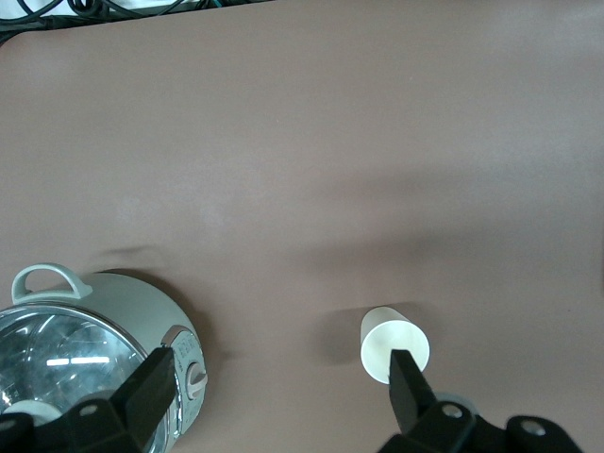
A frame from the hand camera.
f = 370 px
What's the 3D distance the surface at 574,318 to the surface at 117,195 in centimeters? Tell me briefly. The distance is about 63cm.
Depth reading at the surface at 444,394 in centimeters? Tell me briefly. The camera is 50cm from the surface at 444,394.
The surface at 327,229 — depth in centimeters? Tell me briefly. Approximately 48cm.
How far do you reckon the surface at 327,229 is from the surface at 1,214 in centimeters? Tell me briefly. 44cm or so.
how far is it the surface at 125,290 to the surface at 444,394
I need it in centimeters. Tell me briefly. roughly 44cm
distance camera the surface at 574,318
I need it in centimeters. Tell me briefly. It's about 49cm away.
